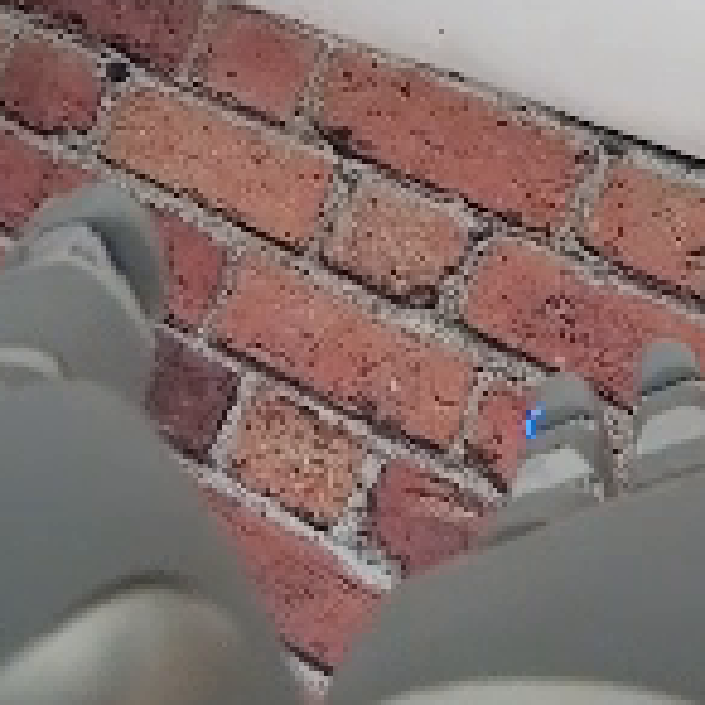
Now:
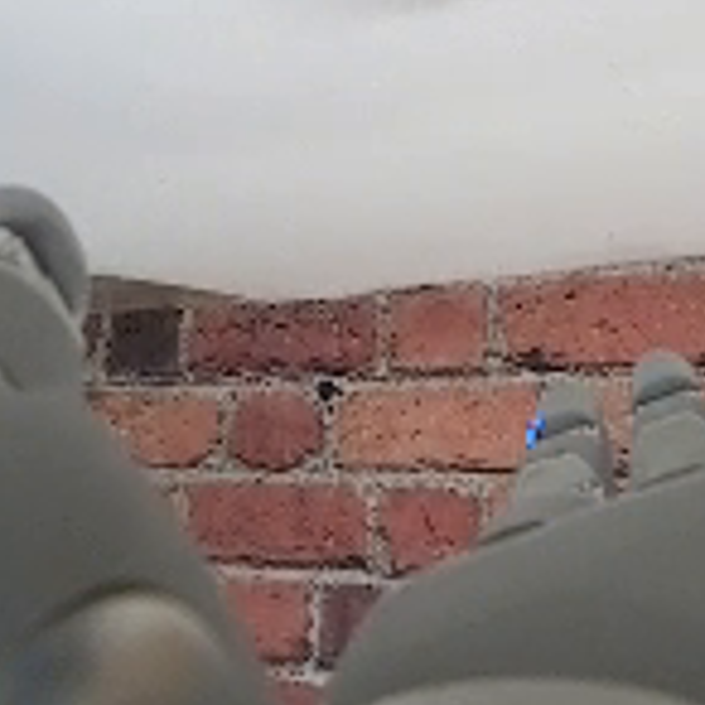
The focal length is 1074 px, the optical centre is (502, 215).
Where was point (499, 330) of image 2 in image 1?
[318, 94]
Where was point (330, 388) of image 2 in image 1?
[123, 72]
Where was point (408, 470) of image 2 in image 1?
[169, 193]
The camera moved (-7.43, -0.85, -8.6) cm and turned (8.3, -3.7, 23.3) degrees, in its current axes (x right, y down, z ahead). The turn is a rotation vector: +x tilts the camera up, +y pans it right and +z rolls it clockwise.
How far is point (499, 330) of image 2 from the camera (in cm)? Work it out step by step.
Match in image 1: (318, 94)
Lens distortion: small, but non-square pixels can throw off triangulation
Depth by eye ≈ 80.1 cm
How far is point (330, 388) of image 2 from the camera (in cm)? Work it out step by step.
Match in image 1: (123, 72)
Lens distortion: small, but non-square pixels can throw off triangulation
Depth by eye ≈ 86.1 cm
